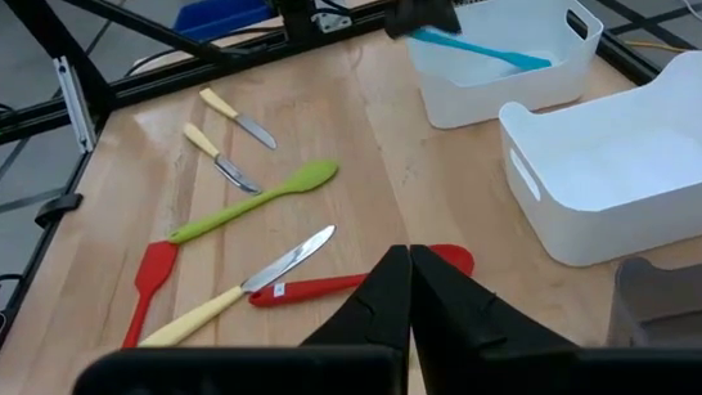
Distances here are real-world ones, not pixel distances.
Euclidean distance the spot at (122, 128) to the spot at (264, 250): 413mm
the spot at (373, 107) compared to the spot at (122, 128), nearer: the spot at (373, 107)
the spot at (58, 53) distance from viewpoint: 650mm
